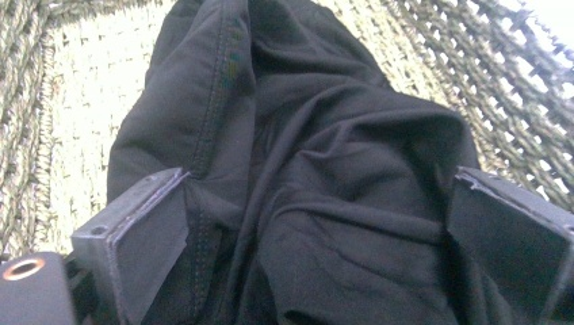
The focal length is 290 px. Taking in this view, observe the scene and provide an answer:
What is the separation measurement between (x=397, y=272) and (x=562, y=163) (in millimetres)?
106

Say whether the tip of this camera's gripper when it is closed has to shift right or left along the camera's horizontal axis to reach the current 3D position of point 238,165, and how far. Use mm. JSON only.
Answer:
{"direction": "left", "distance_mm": 29}

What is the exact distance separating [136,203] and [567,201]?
0.590 ft

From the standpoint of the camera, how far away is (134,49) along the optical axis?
7.98 inches

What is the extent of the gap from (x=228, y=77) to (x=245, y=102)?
0.043 feet

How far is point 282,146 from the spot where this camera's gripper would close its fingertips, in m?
0.019

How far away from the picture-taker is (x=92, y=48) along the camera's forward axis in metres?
0.204

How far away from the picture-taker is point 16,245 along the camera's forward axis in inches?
5.32

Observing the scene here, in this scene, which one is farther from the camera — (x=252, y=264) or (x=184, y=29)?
(x=184, y=29)

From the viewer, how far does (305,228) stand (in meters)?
0.097

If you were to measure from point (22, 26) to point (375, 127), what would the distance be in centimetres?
22.4

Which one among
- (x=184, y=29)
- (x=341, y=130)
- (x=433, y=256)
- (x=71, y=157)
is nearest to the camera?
(x=433, y=256)

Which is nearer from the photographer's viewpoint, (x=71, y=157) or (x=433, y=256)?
(x=433, y=256)

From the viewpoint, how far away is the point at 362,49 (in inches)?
6.95

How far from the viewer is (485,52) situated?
0.157 meters

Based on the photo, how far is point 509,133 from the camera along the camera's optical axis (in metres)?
0.155

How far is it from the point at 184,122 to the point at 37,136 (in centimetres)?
12.4

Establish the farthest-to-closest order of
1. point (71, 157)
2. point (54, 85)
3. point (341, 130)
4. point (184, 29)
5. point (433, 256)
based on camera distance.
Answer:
point (54, 85), point (71, 157), point (184, 29), point (341, 130), point (433, 256)

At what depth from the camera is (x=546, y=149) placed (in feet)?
0.455

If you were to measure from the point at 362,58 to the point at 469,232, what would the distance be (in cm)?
12.3

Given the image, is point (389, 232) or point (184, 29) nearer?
point (389, 232)

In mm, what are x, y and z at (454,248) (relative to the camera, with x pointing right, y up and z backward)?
(54, -28, -93)

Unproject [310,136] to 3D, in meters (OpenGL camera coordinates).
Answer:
(0.010, 0.011, -0.123)

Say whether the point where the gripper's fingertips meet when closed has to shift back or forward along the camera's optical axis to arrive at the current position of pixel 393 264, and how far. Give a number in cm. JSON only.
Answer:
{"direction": "back", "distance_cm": 1.9}

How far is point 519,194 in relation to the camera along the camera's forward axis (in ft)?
0.235

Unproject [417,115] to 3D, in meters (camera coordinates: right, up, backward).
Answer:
(0.051, 0.018, -0.113)

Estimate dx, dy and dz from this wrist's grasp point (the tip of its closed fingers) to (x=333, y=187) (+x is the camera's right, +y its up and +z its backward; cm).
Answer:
(0.7, -0.3, 0.4)
